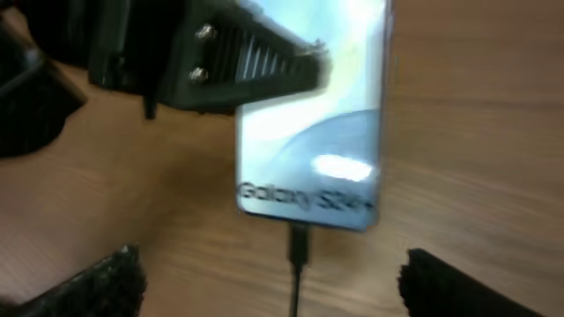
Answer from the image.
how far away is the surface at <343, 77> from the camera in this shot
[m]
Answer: about 0.125 m
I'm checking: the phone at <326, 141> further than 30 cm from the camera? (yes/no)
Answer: no
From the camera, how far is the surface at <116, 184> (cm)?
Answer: about 44.9 cm
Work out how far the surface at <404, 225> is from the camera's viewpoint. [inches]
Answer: about 12.3 in
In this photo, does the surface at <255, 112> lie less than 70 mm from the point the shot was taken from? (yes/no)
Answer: no
